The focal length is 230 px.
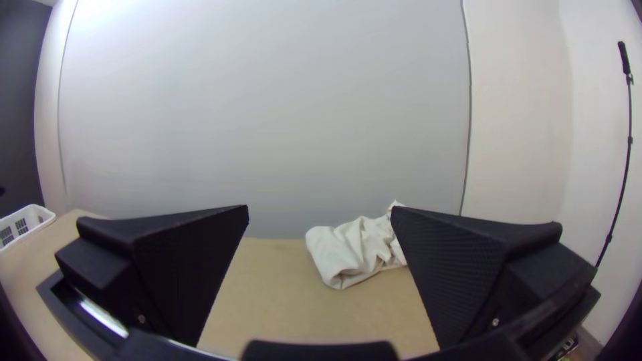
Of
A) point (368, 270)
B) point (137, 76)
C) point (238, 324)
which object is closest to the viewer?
point (238, 324)

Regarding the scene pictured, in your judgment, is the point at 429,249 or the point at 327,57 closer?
the point at 429,249

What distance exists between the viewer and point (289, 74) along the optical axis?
2.025ft

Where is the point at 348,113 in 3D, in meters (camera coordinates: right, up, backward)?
(0.077, 0.113, -0.643)

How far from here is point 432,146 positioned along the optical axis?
0.673 meters

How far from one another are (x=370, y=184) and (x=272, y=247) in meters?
0.339

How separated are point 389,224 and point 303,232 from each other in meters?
0.307

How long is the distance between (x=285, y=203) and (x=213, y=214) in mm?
611

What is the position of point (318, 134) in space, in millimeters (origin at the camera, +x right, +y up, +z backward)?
(-8, 52, -647)

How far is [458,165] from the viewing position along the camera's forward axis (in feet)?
2.263

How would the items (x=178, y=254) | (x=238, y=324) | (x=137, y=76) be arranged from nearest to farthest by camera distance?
(x=178, y=254) < (x=238, y=324) < (x=137, y=76)

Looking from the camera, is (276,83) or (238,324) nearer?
(238,324)

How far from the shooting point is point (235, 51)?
0.596 meters

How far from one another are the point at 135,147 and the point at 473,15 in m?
1.327

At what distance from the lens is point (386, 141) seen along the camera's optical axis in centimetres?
66.1

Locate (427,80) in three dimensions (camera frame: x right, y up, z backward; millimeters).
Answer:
(333, 228, -641)

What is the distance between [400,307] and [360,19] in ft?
2.387

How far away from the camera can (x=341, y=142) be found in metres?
0.654

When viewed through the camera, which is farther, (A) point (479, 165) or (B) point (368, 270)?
(A) point (479, 165)

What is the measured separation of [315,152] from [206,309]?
23.44 inches

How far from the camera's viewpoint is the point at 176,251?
0.053 metres

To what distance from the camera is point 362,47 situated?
0.616m

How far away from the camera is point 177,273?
0.051m
